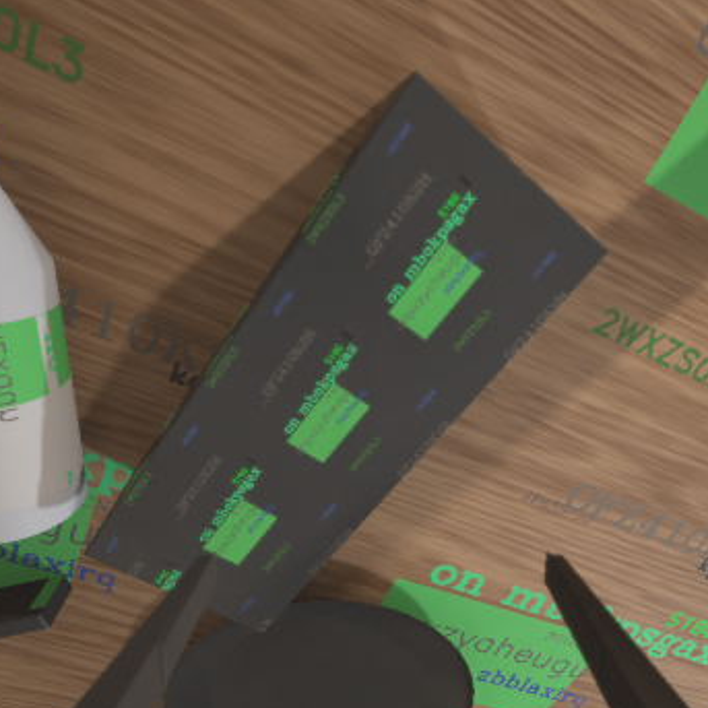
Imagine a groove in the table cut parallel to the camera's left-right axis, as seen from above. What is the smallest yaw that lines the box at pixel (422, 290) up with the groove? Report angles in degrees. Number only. 54
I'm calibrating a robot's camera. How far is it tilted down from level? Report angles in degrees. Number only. 68
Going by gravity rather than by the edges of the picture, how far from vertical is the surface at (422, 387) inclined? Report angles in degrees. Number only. 90
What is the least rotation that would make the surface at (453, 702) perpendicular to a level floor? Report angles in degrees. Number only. 64
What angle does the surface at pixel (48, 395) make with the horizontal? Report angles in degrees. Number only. 72
